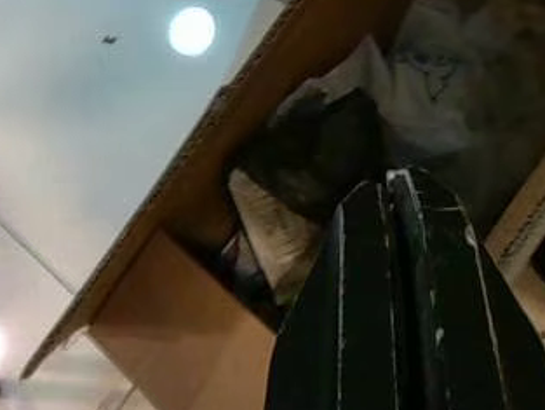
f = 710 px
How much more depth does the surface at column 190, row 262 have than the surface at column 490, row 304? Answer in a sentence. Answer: Seen from the camera, the surface at column 190, row 262 lies further off than the surface at column 490, row 304 by about 0.383 m.
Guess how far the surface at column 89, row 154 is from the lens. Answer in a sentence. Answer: In this image, the depth of the surface at column 89, row 154 is roughly 0.851 m.
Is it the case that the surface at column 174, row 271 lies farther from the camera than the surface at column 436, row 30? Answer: No
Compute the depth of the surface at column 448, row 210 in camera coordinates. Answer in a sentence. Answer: The distance from the camera to the surface at column 448, row 210 is 0.087 m.
